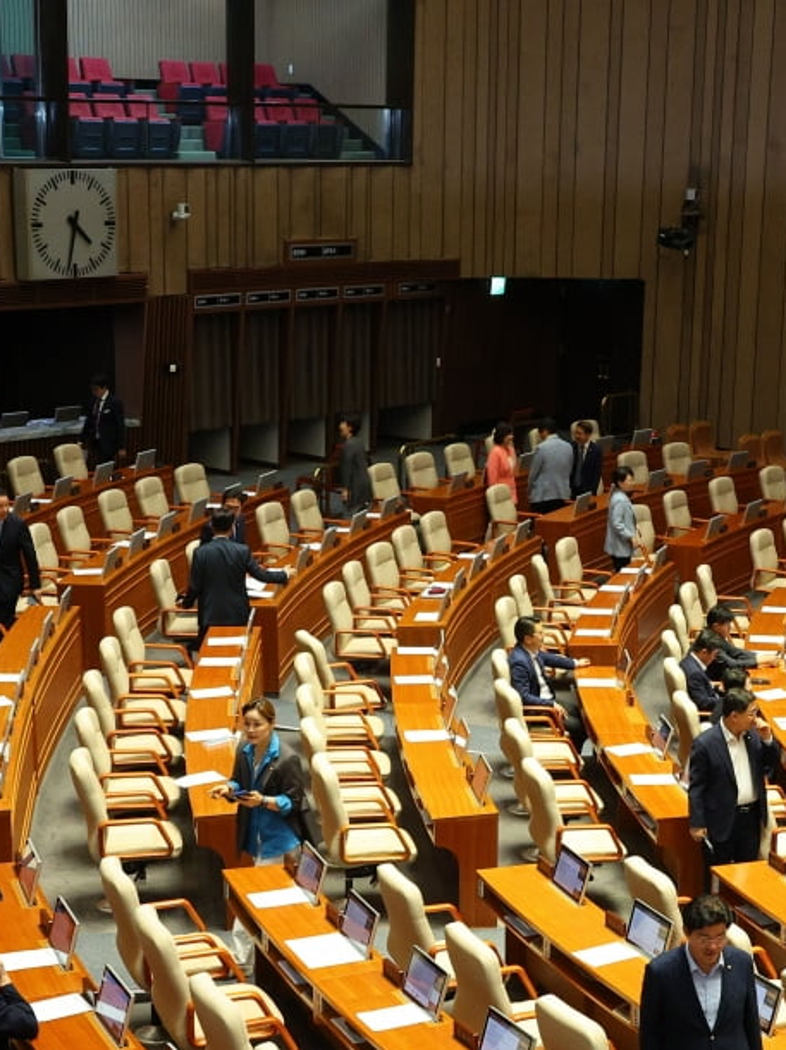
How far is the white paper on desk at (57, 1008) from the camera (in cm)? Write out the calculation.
Edge pixels: (33, 1013), (90, 1001)
Real span ≈ 21.6 cm
Span in the image = √((90 - 33)² + (1013 - 1001)²) = 58 px
Focal length ≈ 1880 px
Depth = focal length · real span / span in the image = 1880 · 21.6 / 58 = 700.1 cm
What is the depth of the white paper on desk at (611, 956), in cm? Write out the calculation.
Edge pixels: (579, 962), (635, 947)
Real span ≈ 24.5 cm
Span in the image = √((635 - 579)² + (962 - 947)²) = 58 px
Depth = focal length · real span / span in the image = 1880 · 24.5 / 58 = 794.1 cm
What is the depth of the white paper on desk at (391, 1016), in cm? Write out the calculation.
Edge pixels: (357, 1014), (435, 1019)
Real span ≈ 30.0 cm
Span in the image = √((435 - 357)² + (1019 - 1014)²) = 78 px
Depth = focal length · real span / span in the image = 1880 · 30.0 / 78 = 723.1 cm
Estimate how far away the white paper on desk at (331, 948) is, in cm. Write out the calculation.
Edge pixels: (297, 959), (364, 949)
Real span ≈ 27.9 cm
Span in the image = √((364 - 297)² + (959 - 949)²) = 68 px
Depth = focal length · real span / span in the image = 1880 · 27.9 / 68 = 771.4 cm
